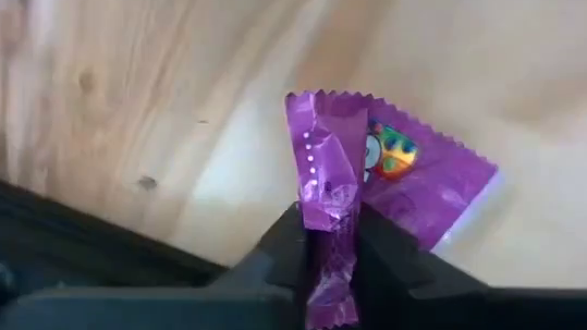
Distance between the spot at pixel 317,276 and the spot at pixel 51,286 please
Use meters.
roughly 0.113 meters

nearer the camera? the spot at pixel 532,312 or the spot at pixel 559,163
the spot at pixel 532,312

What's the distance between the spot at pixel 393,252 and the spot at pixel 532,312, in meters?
roughly 0.037 meters

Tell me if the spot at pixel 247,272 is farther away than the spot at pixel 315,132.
no

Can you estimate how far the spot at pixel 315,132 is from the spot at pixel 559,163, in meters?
roughly 0.101 meters

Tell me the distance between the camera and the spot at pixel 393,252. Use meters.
roughly 0.072 meters

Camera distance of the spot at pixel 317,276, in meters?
roughly 0.090 meters

